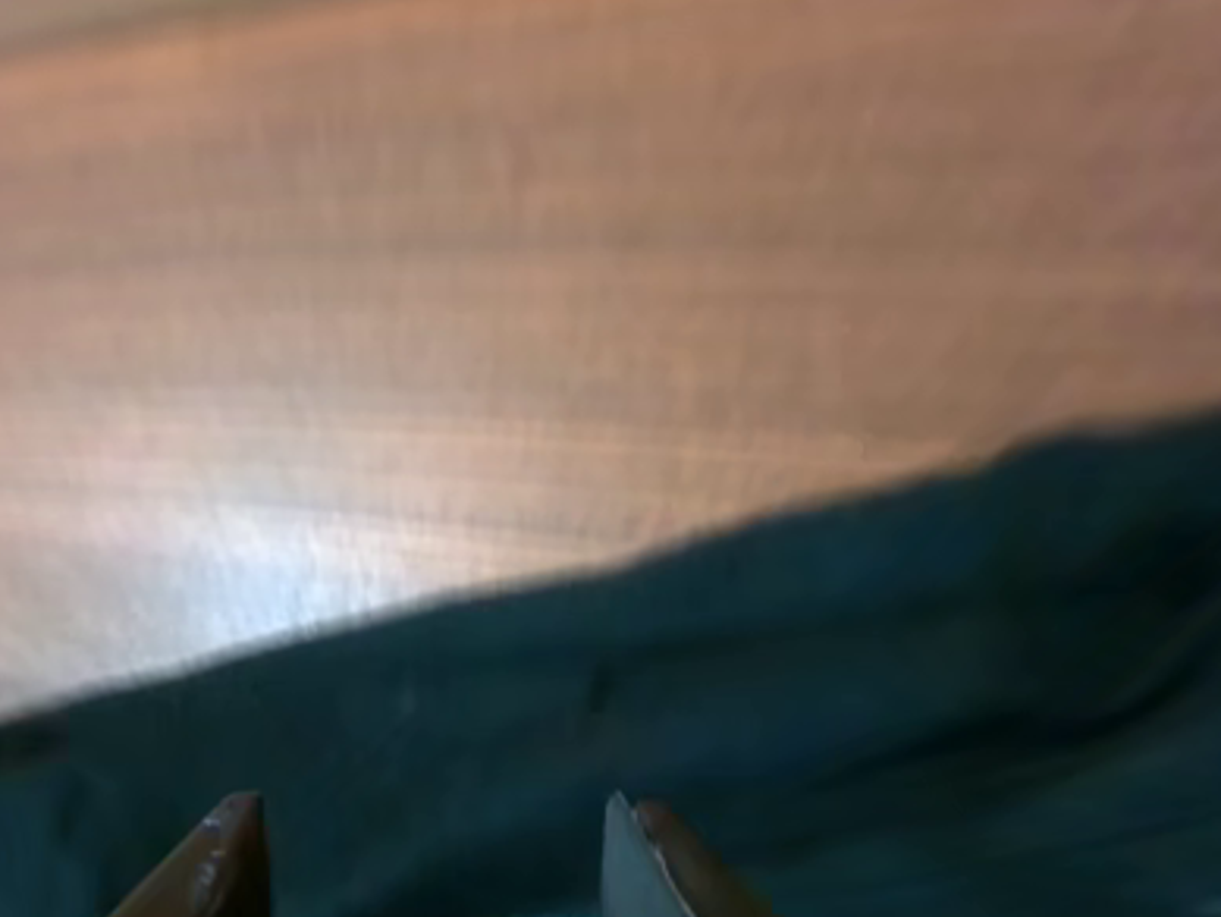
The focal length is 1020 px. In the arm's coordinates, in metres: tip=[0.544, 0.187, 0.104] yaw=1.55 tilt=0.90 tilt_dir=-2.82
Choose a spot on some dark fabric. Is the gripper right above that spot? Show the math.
Dark fabric: pixel (974, 664)
Going straight down, the gripper lands at: (690, 877)
Error right in the picture ≈ 0.053 m
Error up in the picture ≈ 0.035 m
Picture right, in the arm's axes = (cos(yaw), sin(yaw)) = (cos(1.55), sin(1.55)) = (0.021, 1.000)
Picture up, in the arm's axes = (-sin(yaw), cos(yaw)) = (-1.000, 0.021)
Move = error right × picture right + error up × picture up = 0.053 × (0.021, 1.000) + 0.035 × (-1.000, 0.021) = (-0.034, 0.054) m
Target = tip + move = (0.544, 0.187) + (-0.034, 0.054) = (0.510, 0.241) m
Distance to move = √((-0.034)² + 0.054²) = 0.064 m
Lined up (within 0.02 m)? 0.064 ≥ 0.02, so no
